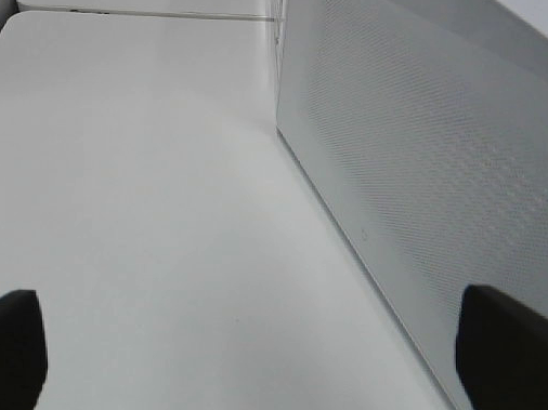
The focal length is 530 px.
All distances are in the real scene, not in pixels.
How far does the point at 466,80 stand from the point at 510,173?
5.1cm

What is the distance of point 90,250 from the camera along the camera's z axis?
16.60 inches

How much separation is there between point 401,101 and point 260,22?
0.383m

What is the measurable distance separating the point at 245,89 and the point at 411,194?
0.921 ft

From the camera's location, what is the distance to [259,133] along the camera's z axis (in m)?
0.524

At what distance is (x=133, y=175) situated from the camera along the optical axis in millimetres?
478

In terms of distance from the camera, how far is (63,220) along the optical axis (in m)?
0.440

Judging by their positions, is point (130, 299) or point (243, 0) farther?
point (243, 0)

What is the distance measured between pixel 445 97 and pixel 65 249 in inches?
11.94

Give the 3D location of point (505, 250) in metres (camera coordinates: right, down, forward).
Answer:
(0.117, 0.023, 0.278)

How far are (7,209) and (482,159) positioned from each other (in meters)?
0.371

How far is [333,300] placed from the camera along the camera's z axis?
1.331ft

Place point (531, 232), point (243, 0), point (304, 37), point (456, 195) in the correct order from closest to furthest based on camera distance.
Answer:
point (531, 232) → point (456, 195) → point (304, 37) → point (243, 0)

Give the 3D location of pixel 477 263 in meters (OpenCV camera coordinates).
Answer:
(0.111, 0.032, 0.301)

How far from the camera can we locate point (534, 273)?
10.37 inches

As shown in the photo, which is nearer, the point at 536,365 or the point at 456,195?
the point at 536,365

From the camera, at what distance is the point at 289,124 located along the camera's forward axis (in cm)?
49.4

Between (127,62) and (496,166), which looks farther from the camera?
(127,62)

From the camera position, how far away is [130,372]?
0.359 meters

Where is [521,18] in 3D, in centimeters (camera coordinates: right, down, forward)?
(10.5, -7.9, 23.0)

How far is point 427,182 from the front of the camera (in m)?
0.324

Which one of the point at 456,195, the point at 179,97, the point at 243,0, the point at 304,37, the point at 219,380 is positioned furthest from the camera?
the point at 243,0

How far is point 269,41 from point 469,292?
0.558 meters
